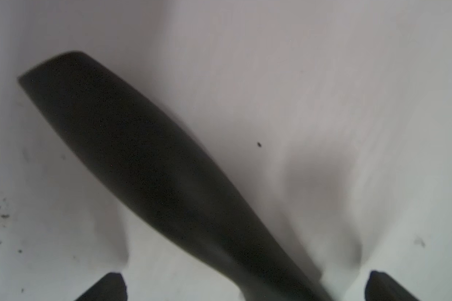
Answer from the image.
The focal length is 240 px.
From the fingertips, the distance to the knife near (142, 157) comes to 61 mm.
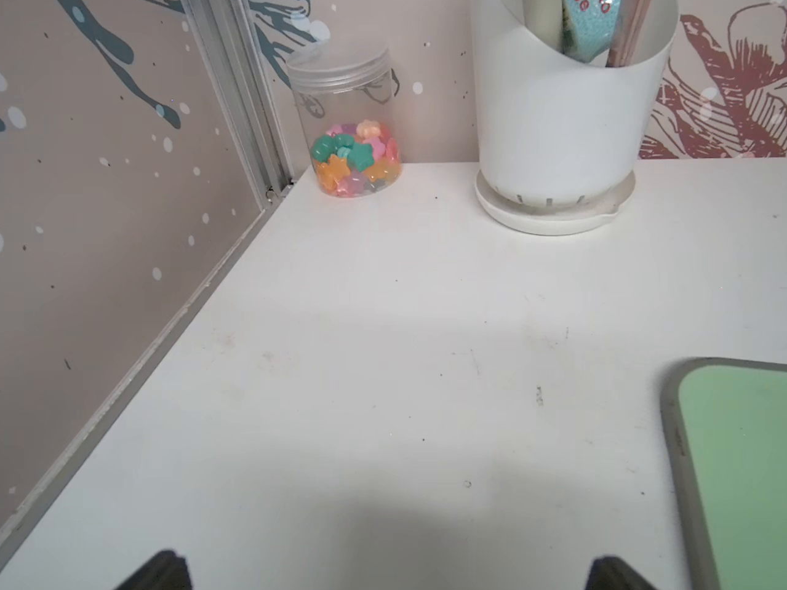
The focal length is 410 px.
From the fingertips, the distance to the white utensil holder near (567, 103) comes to 262 mm.
